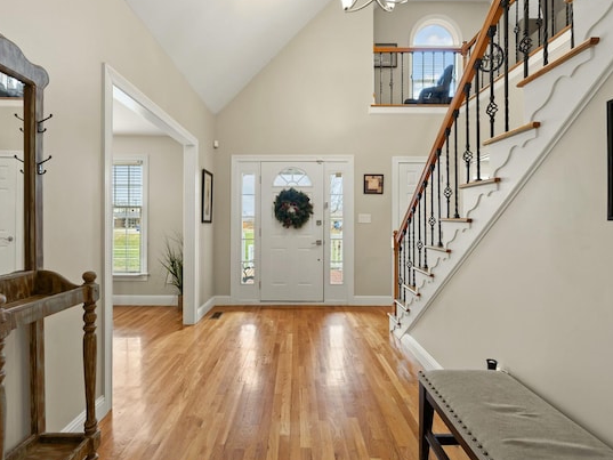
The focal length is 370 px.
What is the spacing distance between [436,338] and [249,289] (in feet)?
10.3

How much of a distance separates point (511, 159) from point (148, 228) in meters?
5.02

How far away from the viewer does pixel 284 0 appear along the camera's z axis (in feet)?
14.1

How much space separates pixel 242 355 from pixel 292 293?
2140 mm

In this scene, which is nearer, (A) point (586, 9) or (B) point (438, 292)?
(A) point (586, 9)

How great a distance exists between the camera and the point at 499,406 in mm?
1499

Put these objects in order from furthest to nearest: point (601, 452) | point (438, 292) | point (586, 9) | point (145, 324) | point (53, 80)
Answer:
1. point (145, 324)
2. point (438, 292)
3. point (53, 80)
4. point (586, 9)
5. point (601, 452)

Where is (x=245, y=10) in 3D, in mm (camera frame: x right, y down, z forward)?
(-621, -2241, 3794)

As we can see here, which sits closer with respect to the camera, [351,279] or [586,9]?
[586,9]

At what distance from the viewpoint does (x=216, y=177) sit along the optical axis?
5397 mm

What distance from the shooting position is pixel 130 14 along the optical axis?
2611mm

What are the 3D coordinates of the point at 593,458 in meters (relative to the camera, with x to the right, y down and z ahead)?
(0.89, 0.71, 1.20)

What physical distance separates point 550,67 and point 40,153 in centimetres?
225

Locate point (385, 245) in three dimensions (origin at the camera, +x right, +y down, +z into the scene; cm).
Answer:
(113, 23, 543)

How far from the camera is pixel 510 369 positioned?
6.36 feet

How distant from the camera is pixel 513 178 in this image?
1880 mm

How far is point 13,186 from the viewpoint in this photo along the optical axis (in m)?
1.52

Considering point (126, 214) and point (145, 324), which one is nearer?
point (145, 324)

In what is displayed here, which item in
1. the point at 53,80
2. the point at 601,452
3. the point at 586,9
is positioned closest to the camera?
the point at 601,452

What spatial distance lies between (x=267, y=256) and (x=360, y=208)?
1.51 m

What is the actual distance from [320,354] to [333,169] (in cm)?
285

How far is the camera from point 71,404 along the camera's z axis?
2.02 m

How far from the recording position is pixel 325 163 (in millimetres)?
5421
